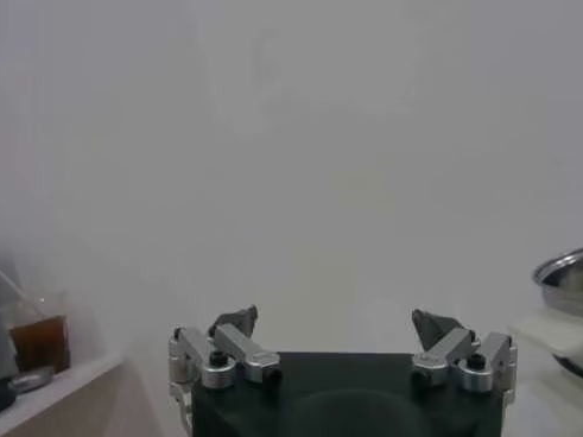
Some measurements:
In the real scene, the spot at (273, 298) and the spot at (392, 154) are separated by 0.310 m, point to point.
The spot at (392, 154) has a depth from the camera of 0.631 m.
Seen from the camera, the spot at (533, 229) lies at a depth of 0.602 m.
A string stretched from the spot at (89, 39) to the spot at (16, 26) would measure 0.131 m.
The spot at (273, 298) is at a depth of 0.664 m.
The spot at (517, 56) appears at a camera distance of 0.602 m.
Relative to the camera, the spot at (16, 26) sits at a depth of 0.703 m.
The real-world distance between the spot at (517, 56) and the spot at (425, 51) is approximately 0.147 m.
